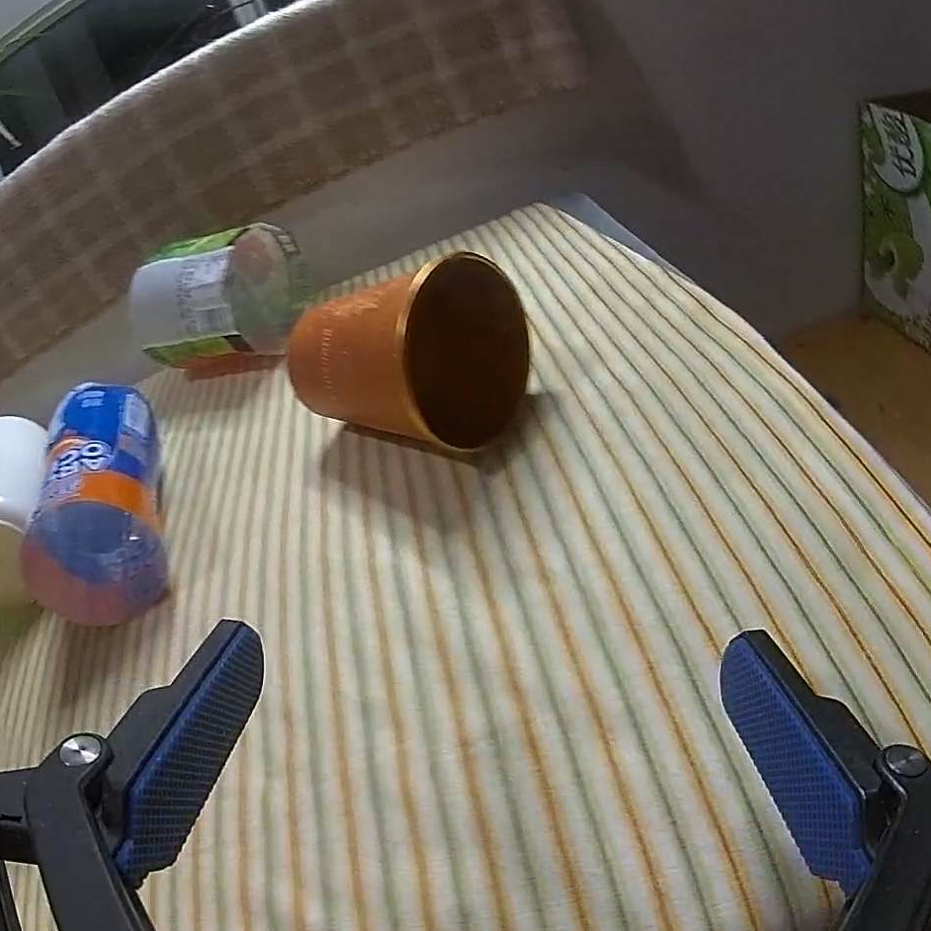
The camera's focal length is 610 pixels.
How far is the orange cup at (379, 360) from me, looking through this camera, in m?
Looks like 0.203 metres.

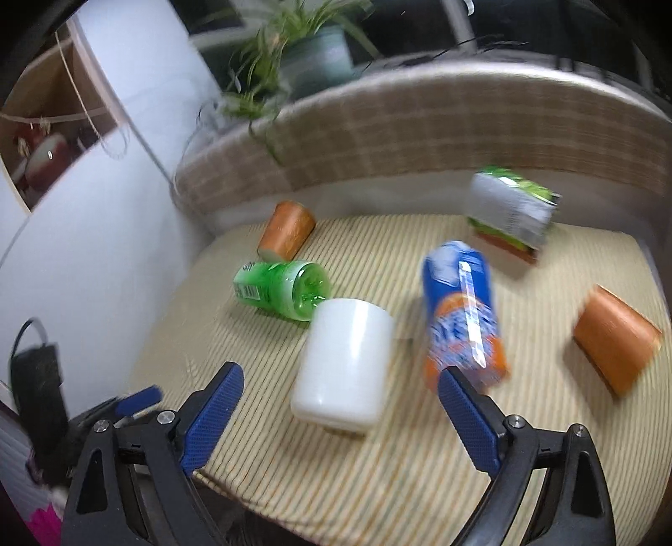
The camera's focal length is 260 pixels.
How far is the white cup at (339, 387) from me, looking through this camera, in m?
Looks like 0.166 metres.

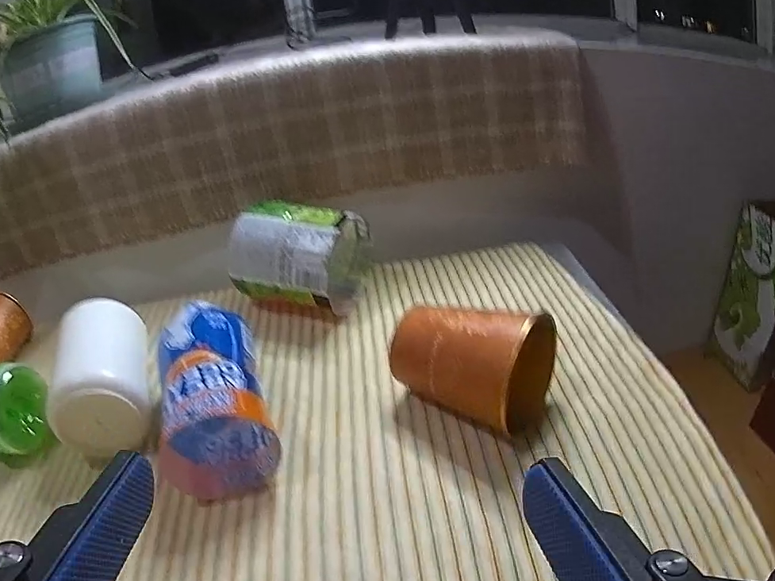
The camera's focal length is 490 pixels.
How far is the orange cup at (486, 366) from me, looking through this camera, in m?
Looks like 0.241 metres.

